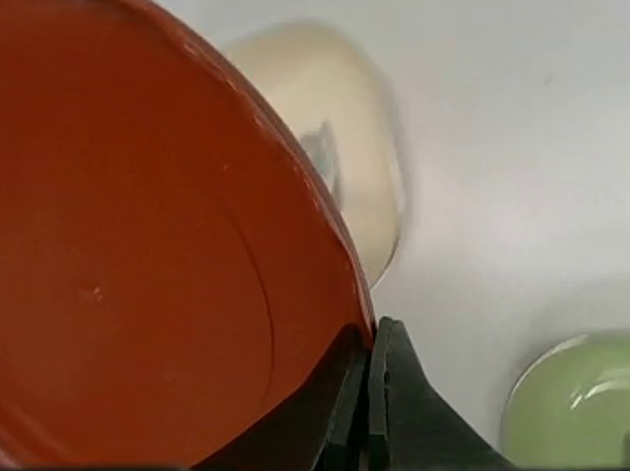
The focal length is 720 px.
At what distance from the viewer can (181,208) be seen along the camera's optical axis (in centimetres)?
15.9

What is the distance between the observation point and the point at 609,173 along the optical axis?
30.6 cm

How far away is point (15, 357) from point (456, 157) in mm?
217

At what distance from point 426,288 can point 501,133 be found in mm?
83

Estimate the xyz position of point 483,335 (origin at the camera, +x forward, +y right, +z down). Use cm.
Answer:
(33.5, 8.0, 4.8)

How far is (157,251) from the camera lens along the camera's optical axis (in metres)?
0.17

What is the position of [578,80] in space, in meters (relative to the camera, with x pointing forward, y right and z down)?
(0.313, 0.118, -0.070)

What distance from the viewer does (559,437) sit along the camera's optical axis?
1.010 feet

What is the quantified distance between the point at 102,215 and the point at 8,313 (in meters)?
0.05

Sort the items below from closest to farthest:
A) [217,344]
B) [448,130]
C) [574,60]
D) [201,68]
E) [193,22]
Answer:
[201,68] < [217,344] < [574,60] < [448,130] < [193,22]

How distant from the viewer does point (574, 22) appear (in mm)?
314

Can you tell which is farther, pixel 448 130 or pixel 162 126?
pixel 448 130

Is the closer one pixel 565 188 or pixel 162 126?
pixel 162 126

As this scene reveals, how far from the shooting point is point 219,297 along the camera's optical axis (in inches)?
6.45

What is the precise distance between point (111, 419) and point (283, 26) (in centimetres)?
26.1

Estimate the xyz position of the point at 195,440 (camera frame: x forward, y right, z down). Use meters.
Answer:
(0.181, -0.029, 0.051)

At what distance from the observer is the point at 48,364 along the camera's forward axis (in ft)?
0.64

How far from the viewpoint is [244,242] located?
0.512 feet

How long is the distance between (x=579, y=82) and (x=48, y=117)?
0.23 meters

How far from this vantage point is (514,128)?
0.33 metres

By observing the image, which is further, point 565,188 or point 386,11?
point 386,11

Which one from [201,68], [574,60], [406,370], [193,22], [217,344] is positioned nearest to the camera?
[406,370]

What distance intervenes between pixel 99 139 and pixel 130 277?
0.107 ft
